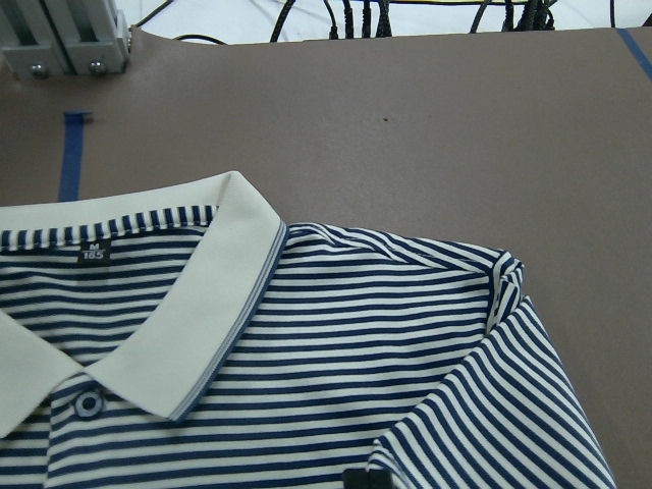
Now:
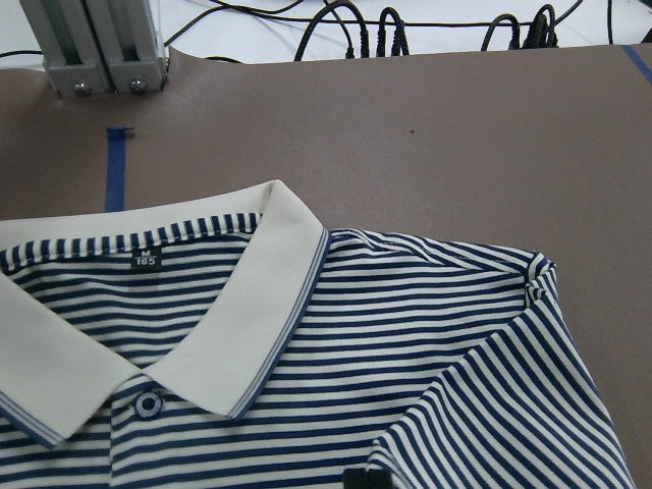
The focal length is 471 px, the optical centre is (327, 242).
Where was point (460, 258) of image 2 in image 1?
[425, 256]
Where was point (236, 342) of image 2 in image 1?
[183, 341]
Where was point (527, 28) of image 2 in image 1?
[521, 7]
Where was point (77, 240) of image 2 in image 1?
[24, 232]
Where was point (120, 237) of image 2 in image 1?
[69, 229]
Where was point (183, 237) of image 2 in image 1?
[134, 230]
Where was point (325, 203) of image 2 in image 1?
[288, 194]
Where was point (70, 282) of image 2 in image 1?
[15, 276]
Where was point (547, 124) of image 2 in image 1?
[529, 113]
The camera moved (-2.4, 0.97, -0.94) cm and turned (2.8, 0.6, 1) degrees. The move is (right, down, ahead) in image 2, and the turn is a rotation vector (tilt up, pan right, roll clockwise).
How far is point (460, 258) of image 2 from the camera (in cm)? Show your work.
Same point in image 1: (425, 256)
Lens distortion: small
With the camera's turn undone = (425, 256) rotated by (-2.8, -0.6, -1) degrees = (421, 277)
Shift in x = 421 − 460 = -39 px
Pixels from centre = 421 − 327 = 94 px
Depth = (focal length × move right − pixels from centre × move ahead) / shift = (471 × (-2.4) − 94 × (-0.94)) / (-39) = (-1130.4 − (-88.36)) / (-39) = -1042.04 / (-39) = 26.7 cm
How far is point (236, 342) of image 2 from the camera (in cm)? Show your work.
Same point in image 1: (183, 341)
Lens distortion: small
With the camera's turn undone = (183, 341) rotated by (-2.8, -0.6, -1) degrees = (178, 368)
Shift in x = 178 − 236 = -58 px
Pixels from centre = 178 − 327 = -149 px
Depth = (focal length × move right − pixels from centre × move ahead) / shift = (471 × (-2.4) − (-149) × (-0.94)) / (-58) = (-1130.4 − 140.06) / (-58) = -1270.46 / (-58) = 21.9 cm
